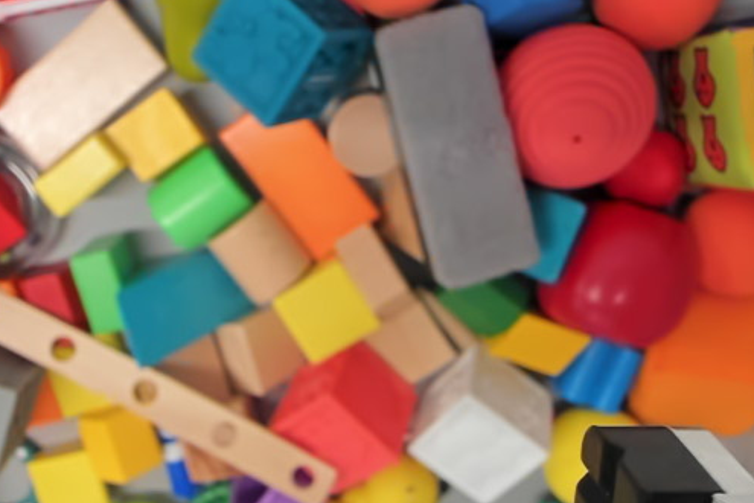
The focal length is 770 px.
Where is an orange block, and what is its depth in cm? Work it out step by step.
Position in the image: (288, 159)
Edge pixels: (266, 200), (330, 151)
Span in the image = √((330 − 266)² + (200 − 151)²) = 81 px
Actual span ≈ 4.5 cm
Depth = focal length × actual span / span in the image = 770 × 4.5 / 81 = 42.8 cm
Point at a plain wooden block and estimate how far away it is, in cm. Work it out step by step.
Position in the image: (105, 60)
Edge pixels: (14, 138), (140, 32)
Span in the image = √((140 − 14)² + (138 − 32)²) = 165 px
Actual span ≈ 8.9 cm
Depth = focal length × actual span / span in the image = 770 × 8.9 / 165 = 41.5 cm
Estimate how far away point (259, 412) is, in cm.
48.3
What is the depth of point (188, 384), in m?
0.446
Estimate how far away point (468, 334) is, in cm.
45.6
